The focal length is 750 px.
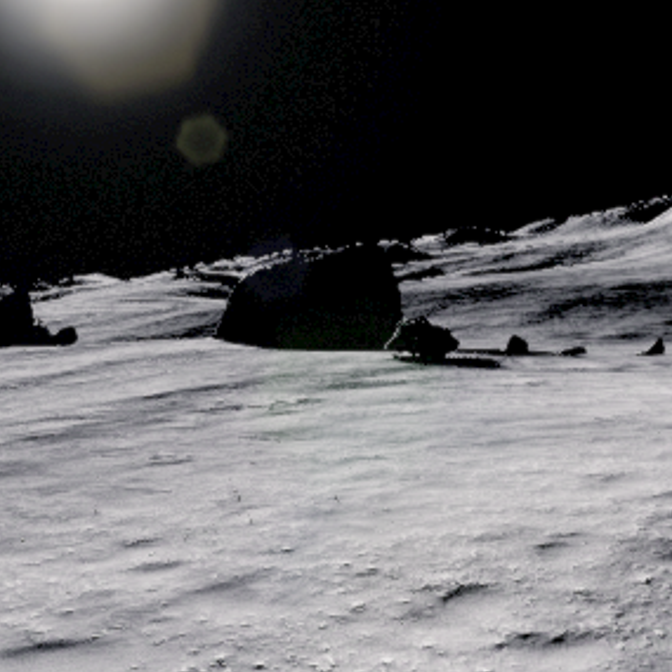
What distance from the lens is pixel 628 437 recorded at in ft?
42.0

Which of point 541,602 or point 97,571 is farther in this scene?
point 97,571

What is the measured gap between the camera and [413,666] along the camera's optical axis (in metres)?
5.75

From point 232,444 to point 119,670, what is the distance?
367 inches

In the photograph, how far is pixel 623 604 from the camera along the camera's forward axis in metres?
6.51

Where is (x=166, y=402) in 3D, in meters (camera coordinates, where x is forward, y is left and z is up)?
(22.40, 5.11, -1.85)

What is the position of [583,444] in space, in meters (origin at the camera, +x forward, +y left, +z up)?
(12.53, -3.61, -1.50)

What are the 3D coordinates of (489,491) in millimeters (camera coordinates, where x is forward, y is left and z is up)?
(10160, -1783, -1808)

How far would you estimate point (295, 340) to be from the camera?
46216 mm

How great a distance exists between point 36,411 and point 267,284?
27590 mm

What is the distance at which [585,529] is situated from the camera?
837 centimetres

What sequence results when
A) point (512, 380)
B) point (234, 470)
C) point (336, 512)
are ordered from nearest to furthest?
point (336, 512) → point (234, 470) → point (512, 380)

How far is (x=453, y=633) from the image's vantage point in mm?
6224

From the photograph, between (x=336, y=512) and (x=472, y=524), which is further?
(x=336, y=512)

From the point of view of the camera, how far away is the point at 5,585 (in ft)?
27.0

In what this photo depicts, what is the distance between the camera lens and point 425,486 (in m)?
10.7

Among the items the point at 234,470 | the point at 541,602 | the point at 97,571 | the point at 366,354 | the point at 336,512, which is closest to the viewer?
the point at 541,602

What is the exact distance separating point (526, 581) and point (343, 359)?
22.8m

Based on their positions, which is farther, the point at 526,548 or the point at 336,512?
the point at 336,512

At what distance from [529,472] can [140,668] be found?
6378 mm

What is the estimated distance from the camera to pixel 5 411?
24770 millimetres

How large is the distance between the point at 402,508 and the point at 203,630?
12.1 ft

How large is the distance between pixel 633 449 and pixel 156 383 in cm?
1901
